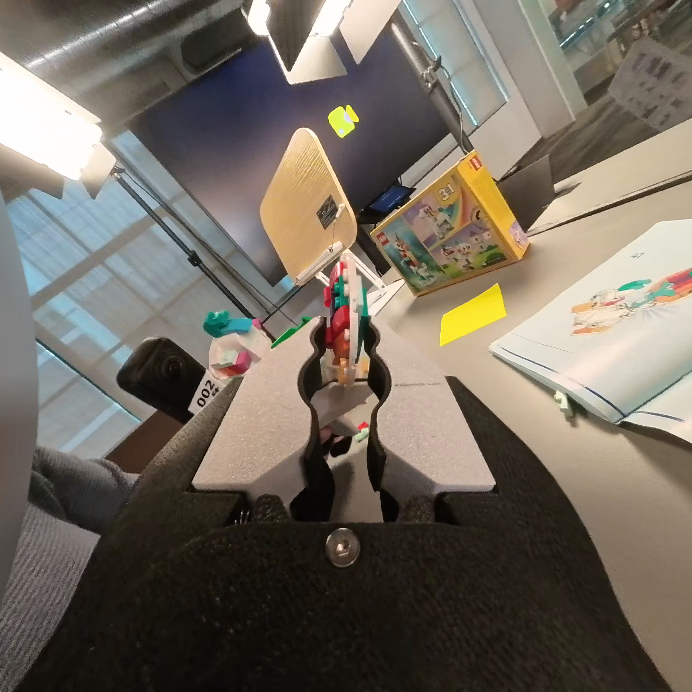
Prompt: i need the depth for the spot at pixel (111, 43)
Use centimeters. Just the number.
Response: 190.7

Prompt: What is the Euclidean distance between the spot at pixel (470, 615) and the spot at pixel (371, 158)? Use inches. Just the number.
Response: 80.4

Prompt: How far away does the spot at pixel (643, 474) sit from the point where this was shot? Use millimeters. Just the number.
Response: 131

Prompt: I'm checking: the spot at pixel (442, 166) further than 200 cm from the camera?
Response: yes

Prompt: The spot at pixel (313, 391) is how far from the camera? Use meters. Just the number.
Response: 0.108

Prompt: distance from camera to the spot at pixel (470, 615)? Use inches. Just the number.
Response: 1.7

